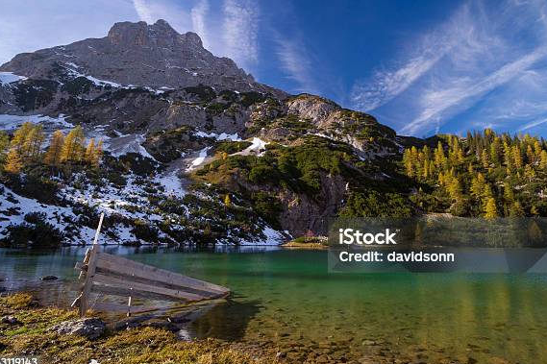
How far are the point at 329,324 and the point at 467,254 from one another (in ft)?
222

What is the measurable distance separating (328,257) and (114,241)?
146ft

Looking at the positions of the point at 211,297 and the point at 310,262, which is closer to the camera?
the point at 211,297

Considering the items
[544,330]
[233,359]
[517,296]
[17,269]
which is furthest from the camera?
[17,269]

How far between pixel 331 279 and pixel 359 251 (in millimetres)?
49162

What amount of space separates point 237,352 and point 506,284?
2712 cm

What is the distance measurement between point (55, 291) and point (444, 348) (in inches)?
744

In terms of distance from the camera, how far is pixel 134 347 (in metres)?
8.34

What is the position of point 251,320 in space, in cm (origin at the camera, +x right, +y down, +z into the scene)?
(-93, 584, 1296)

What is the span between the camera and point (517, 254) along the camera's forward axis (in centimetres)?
6201

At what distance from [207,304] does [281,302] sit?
405cm

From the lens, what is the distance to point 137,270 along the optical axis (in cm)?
1186

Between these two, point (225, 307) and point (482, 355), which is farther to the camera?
point (225, 307)

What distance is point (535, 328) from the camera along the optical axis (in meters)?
12.5

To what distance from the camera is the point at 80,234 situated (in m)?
60.0

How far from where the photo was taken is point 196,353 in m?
8.16

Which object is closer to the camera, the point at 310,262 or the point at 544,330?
the point at 544,330

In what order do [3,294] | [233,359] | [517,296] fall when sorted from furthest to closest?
[517,296] > [3,294] > [233,359]

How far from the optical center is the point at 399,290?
22509 mm

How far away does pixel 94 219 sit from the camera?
67009 mm

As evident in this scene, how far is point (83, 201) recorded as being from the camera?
7333cm

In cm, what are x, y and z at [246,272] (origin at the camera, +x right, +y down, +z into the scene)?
(-276, 933, 3163)

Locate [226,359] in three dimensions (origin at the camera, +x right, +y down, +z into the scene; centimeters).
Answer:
(-120, 456, 789)
